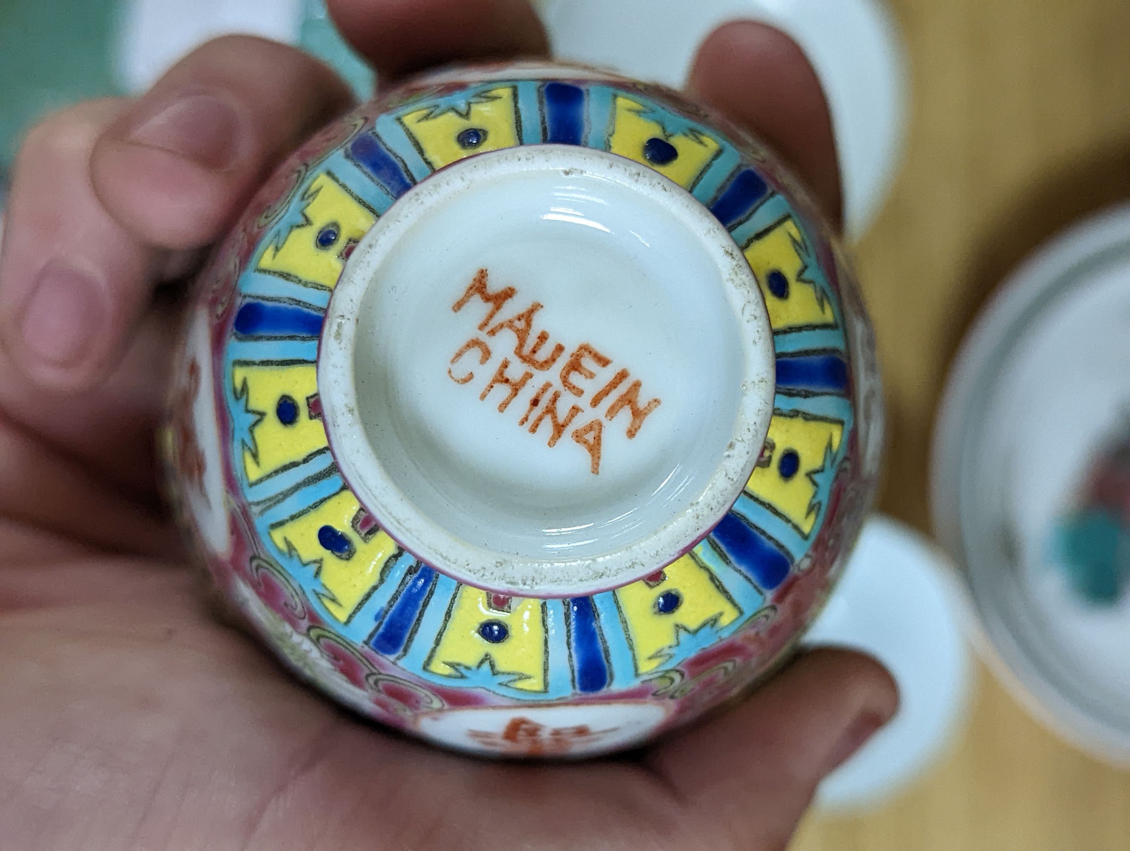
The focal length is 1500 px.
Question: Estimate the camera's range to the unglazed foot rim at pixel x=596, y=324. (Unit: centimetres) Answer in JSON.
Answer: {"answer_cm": 14.6}

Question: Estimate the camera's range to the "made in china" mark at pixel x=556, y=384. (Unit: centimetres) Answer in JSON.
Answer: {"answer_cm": 14.5}

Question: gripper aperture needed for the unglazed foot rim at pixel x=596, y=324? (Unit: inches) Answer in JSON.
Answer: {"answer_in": 1.7}

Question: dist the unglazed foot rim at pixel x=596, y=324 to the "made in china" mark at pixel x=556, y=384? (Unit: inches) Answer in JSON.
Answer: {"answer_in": 0.3}

